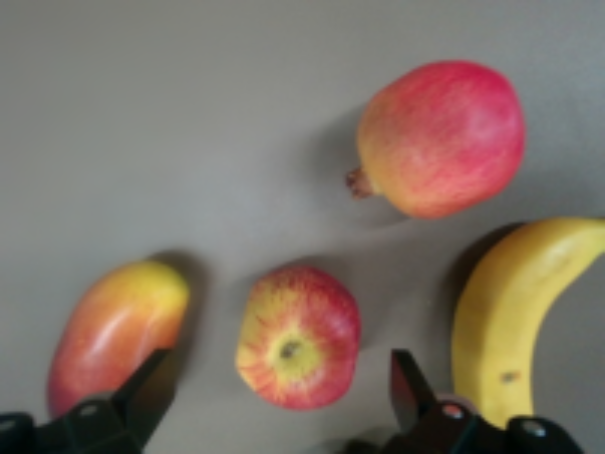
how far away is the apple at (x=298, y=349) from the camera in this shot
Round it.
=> 18 centimetres
